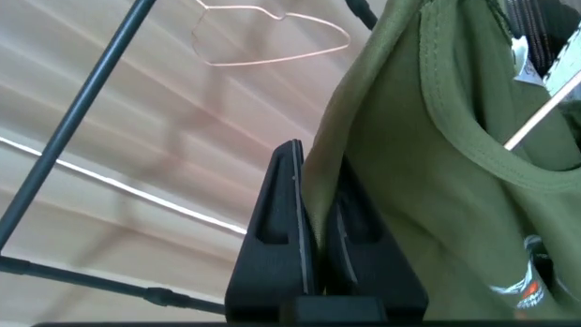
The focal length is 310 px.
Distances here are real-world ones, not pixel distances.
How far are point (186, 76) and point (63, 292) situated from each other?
0.608 meters

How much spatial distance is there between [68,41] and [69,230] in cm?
42.0

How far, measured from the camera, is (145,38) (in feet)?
2.140

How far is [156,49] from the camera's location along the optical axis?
672mm

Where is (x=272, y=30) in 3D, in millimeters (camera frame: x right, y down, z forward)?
(-47, -349, 800)

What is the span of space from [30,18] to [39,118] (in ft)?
0.612

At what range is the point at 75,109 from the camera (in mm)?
433

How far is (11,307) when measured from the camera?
0.667m

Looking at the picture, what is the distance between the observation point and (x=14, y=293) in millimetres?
667

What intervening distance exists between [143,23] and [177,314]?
79.8 centimetres

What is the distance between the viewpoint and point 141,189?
2.397 ft

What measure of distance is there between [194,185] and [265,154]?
220mm

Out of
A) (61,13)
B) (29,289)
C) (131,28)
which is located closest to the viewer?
(131,28)

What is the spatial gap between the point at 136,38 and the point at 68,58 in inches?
5.30

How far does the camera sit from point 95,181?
67.9cm

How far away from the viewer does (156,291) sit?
1.928 ft

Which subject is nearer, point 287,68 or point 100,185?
point 100,185

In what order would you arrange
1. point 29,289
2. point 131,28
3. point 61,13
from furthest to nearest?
1. point 29,289
2. point 61,13
3. point 131,28

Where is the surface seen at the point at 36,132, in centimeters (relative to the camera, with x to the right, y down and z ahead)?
(-51.3, -6.2, 60.2)

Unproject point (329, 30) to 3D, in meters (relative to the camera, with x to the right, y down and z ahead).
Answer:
(0.112, -0.382, 0.878)

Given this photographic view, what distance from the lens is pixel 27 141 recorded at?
596 mm

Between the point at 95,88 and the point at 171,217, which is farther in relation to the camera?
the point at 171,217

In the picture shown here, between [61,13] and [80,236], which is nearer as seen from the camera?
[61,13]
